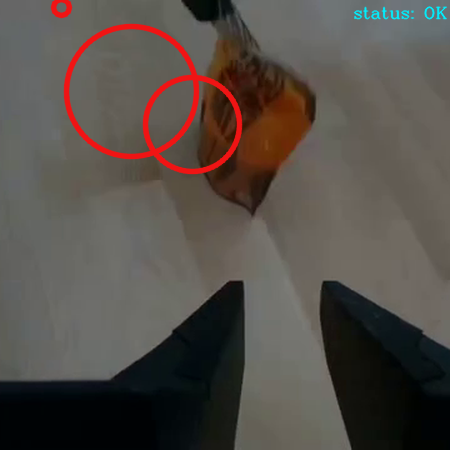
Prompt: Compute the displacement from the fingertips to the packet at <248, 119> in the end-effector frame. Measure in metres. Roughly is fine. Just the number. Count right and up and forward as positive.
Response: (-0.01, +0.04, +0.08)

